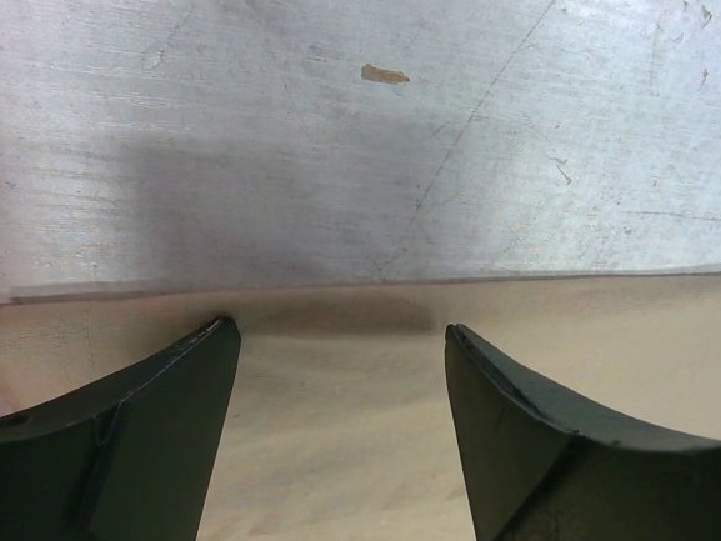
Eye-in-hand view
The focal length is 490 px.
closer one? point column 589, row 43 / point column 652, row 459 -> Point column 652, row 459
Which one is more distant from the lens: point column 474, row 238 or point column 567, row 43? -> Point column 474, row 238
Point column 19, row 9 — depth? Use centimeters. -> 10.0 cm
What distance separates point column 387, row 279 from the camera? Use centimeters. -> 15.5 cm
Distance of point column 153, row 148 from the lens? Use centimeters. -> 12.0 cm
What's the length of the vector from point column 19, row 9 to point column 567, row 43? Use centimeters. -> 12.9 cm
